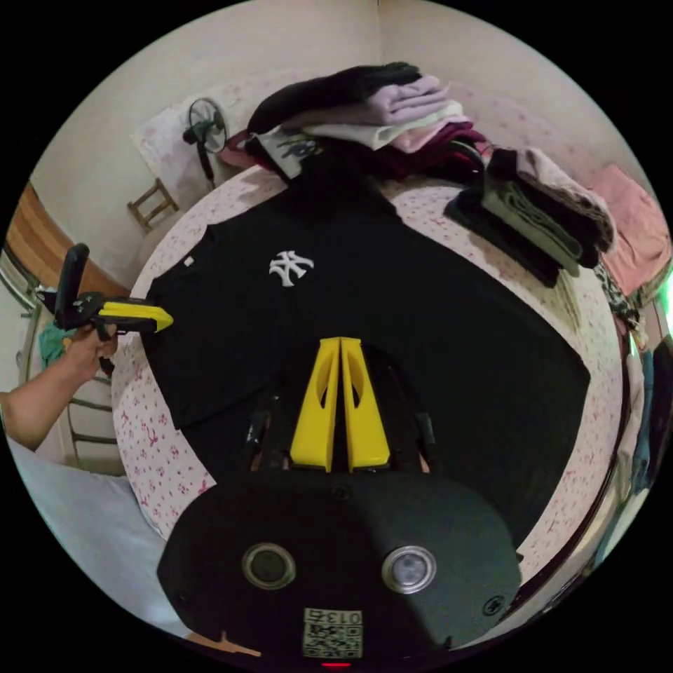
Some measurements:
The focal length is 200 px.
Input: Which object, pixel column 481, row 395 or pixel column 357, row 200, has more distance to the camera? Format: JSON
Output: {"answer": "pixel column 357, row 200"}
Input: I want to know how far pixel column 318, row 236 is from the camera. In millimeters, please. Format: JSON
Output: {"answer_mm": 284}
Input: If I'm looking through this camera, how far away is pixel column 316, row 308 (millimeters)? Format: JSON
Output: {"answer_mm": 235}
